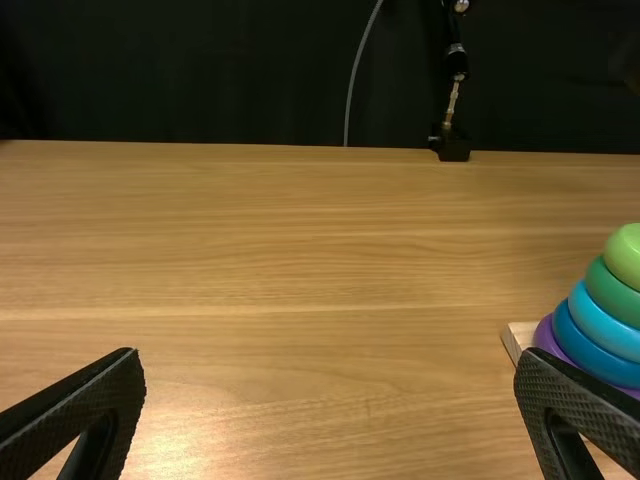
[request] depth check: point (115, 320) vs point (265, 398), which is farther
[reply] Point (115, 320)
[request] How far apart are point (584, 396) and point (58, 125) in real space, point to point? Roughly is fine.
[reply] 76 centimeters
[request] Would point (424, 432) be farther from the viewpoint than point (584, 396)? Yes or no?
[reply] Yes
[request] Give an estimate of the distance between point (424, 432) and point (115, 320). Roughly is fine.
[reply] 23 centimeters
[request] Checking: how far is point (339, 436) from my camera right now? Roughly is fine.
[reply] 23 centimeters
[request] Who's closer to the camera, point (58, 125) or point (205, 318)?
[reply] Point (205, 318)
